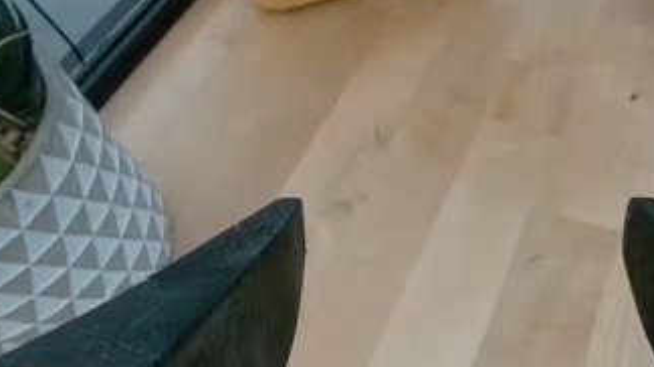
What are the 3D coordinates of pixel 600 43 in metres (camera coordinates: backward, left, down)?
(-0.395, -0.175, -0.089)

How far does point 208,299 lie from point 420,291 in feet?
0.892

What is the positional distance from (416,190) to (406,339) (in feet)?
0.282

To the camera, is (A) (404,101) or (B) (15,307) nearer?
(B) (15,307)

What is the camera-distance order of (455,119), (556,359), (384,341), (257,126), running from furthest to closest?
(257,126) → (455,119) → (384,341) → (556,359)

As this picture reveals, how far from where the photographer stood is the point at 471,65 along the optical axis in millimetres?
410

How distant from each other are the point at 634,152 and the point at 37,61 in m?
0.303

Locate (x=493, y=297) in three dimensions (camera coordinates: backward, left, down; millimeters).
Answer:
(-323, -83, 57)

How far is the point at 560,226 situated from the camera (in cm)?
33.4

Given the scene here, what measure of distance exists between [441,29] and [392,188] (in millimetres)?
130

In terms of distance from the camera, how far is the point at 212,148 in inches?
16.72

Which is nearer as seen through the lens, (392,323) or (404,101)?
(392,323)

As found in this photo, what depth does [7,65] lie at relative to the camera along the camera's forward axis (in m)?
0.283

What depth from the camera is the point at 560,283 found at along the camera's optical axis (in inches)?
12.53

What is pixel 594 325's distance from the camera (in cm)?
30.3

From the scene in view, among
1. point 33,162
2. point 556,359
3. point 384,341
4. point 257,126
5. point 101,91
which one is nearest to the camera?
point 33,162

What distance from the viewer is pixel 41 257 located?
11.60 inches

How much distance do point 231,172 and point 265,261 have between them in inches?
12.89

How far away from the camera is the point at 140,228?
0.349 m

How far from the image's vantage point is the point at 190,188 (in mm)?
411

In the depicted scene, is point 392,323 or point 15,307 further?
point 392,323

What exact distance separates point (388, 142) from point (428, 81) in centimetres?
5.2

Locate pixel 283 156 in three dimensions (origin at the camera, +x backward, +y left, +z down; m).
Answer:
(-0.407, 0.025, -0.017)
